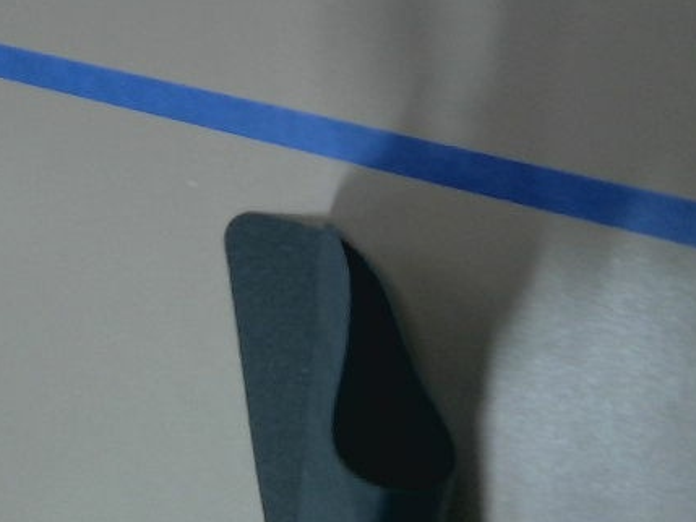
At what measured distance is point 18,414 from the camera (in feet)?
0.916

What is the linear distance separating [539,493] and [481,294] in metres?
0.059

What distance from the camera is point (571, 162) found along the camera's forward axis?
0.521 ft

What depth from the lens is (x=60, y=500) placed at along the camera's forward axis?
0.294m

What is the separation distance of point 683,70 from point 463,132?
0.045 m

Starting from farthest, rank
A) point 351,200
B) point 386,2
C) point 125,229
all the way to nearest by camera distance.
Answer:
point 125,229 → point 351,200 → point 386,2

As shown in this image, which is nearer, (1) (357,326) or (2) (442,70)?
(2) (442,70)

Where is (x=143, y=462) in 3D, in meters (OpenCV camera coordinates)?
(-0.071, 0.070, 0.263)

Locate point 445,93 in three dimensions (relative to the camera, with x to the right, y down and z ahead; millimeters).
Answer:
(21, -37, 162)

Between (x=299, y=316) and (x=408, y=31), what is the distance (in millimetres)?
83

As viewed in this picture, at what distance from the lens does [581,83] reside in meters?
0.150

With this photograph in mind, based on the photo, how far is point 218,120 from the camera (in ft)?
0.612

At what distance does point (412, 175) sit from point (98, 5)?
0.091 m

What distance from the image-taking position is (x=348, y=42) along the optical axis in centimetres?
16.5

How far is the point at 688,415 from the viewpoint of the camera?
173mm

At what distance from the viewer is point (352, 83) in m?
0.169

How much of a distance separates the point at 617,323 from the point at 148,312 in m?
0.134

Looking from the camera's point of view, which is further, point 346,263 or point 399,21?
point 346,263

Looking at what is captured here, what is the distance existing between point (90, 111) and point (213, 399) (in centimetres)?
9.5

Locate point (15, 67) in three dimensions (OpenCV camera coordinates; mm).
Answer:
(-93, -54, 203)

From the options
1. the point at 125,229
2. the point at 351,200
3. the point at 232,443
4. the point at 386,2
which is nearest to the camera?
the point at 386,2

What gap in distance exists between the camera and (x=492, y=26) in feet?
0.497
